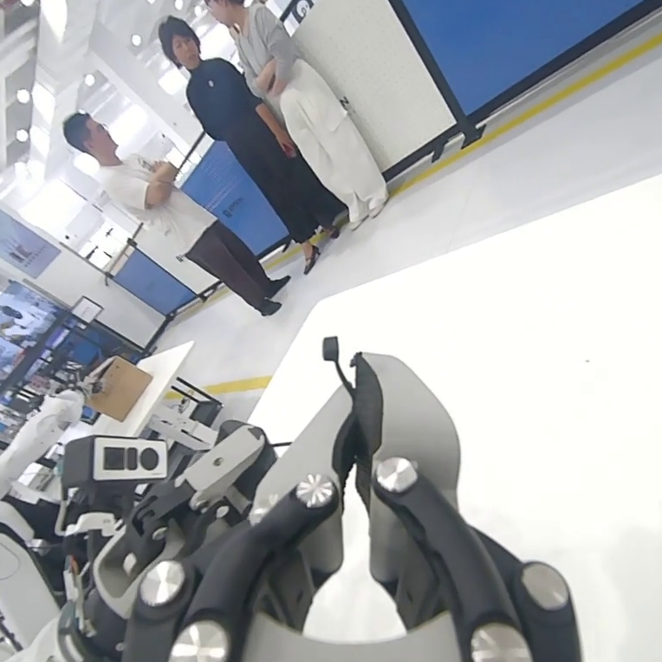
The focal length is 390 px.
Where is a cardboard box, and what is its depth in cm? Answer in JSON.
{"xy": [118, 379], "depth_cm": 158.8}
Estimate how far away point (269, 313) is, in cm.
292.6
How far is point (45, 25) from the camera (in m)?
3.574
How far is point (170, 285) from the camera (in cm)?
418.4
